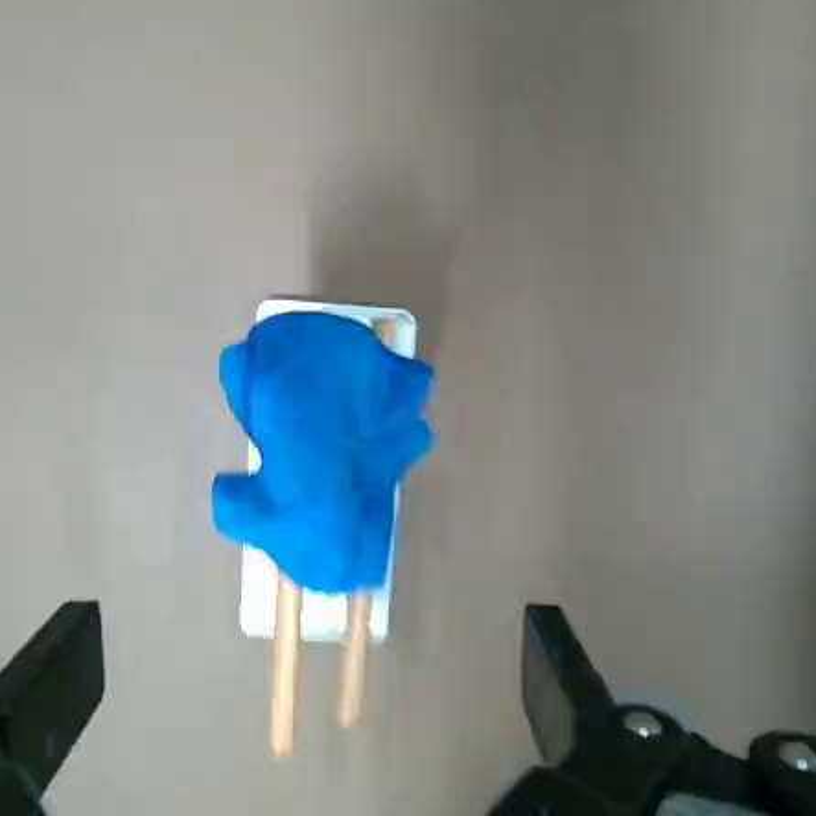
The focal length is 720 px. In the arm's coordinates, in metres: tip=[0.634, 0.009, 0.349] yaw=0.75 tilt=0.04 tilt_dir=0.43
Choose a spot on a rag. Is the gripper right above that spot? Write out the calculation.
Rag: at (321, 439)
Where the gripper would land: (330, 444)
Error right in the picture: about -0.004 m
Error up in the picture: about 0.002 m
Picture right, in the arm's axes = (cos(yaw), sin(yaw)) = (cos(0.75), sin(0.75)) = (0.732, 0.682)
Picture up, in the arm's axes = (-sin(yaw), cos(yaw)) = (-0.682, 0.732)
Move = error right * picture right + error up * picture up = -0.004 * (0.732, 0.682) + 0.002 * (-0.682, 0.732) = (-0.004, -0.001) m
Target = tip + move = (0.634, 0.009) + (-0.004, -0.001) = (0.630, 0.008) m
Length of the move = sqrt((-0.004)^2 + (-0.001)^2) = 0.004 m
Lined up (within 0.02 m)? 0.004 < 0.02, so yes
